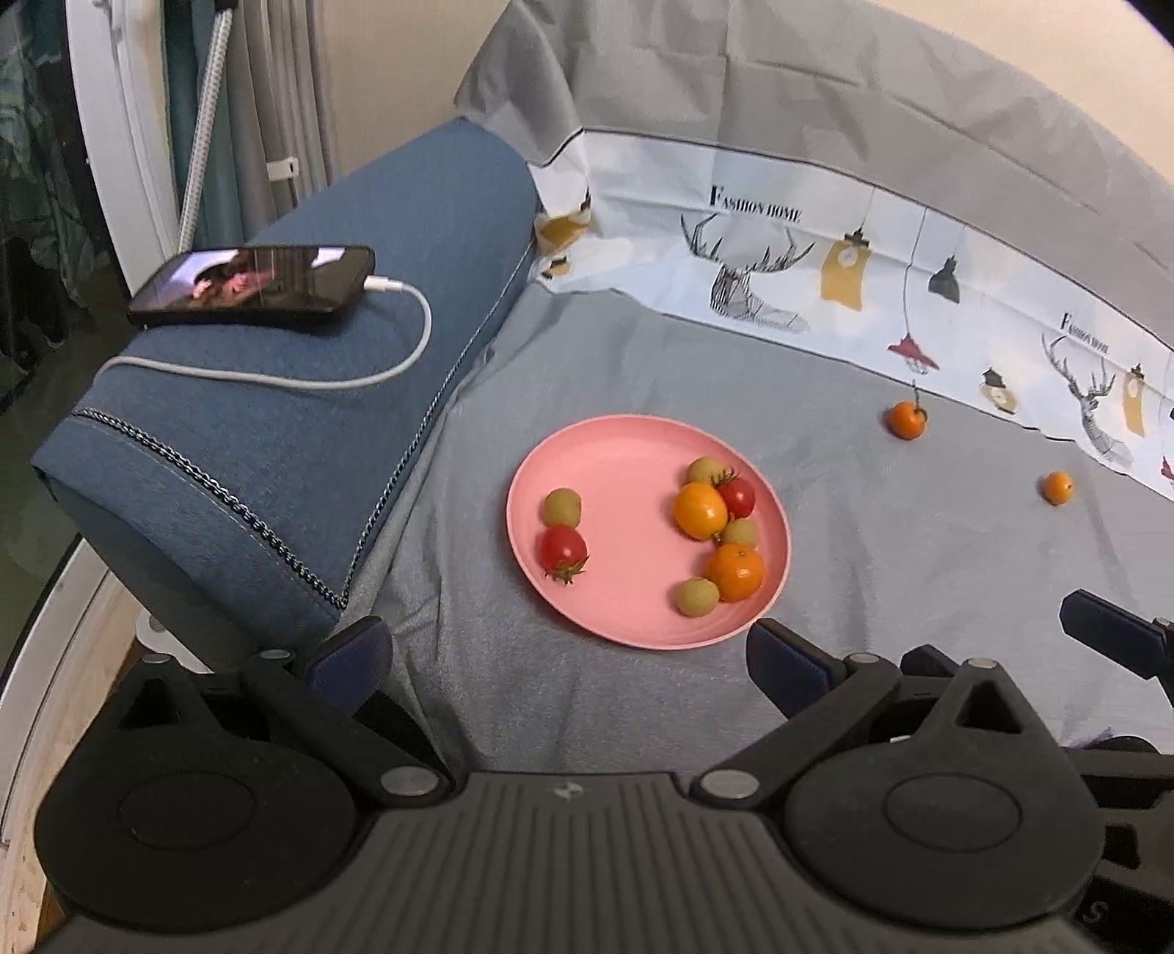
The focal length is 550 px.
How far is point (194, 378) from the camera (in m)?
0.229
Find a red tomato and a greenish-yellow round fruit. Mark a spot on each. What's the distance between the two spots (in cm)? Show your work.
Red tomato: at (560, 548), depth: about 34.4 cm
Greenish-yellow round fruit: at (695, 597), depth: about 33.6 cm
Offset in the image plane: about 9.1 cm
Depth offset = 34.4 - 33.6 = 0.8 cm
Total distance = sqrt(offset in the image plane^2 + depth offset^2) = sqrt(9.1^2 + 0.8^2) = 9.1 cm
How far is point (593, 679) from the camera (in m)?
0.312
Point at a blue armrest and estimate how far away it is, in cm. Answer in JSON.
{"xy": [238, 508], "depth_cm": 21.5}
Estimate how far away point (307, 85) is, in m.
0.673
